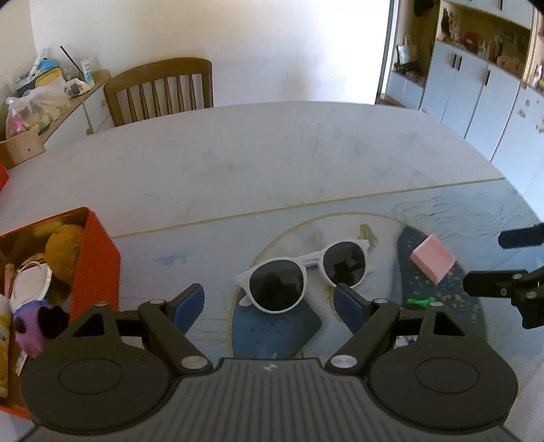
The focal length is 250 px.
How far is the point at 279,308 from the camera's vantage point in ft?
0.621

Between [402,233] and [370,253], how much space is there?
5.2cm

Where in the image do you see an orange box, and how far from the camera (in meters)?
(99,252), 0.179 meters

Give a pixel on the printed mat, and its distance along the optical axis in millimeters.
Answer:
[476,218], 266 millimeters

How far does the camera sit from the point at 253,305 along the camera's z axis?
19.8 cm

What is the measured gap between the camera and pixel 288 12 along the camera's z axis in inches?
30.36

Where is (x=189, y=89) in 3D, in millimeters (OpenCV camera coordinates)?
(-325, -553, 885)

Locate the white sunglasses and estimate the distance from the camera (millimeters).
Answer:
(277, 285), 192 millimeters

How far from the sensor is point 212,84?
86.4cm

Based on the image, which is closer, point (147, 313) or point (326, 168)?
point (147, 313)

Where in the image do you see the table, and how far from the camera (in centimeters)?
(272,153), 34.2 centimeters

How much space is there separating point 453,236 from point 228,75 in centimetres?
103.8

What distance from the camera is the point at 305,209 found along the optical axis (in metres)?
0.271

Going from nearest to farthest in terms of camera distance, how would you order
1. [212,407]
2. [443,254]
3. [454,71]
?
[212,407], [443,254], [454,71]

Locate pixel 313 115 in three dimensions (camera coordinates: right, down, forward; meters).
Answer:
(0.080, -0.204, 0.431)

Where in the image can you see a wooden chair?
(163, 92)

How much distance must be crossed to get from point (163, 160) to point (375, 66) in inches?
47.58

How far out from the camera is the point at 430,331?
0.066 meters

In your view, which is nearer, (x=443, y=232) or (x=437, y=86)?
(x=443, y=232)

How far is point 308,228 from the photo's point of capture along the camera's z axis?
0.253 meters

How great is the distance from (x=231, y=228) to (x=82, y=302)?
0.516 feet

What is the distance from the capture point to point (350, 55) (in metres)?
0.965
